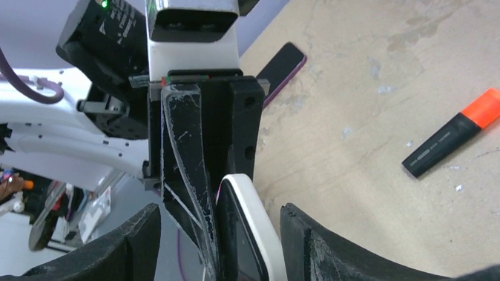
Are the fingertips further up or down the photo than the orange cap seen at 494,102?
Down
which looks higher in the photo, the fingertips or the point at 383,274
The fingertips
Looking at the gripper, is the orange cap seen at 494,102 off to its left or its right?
Right
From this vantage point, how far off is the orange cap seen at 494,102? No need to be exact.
Approximately 30 cm
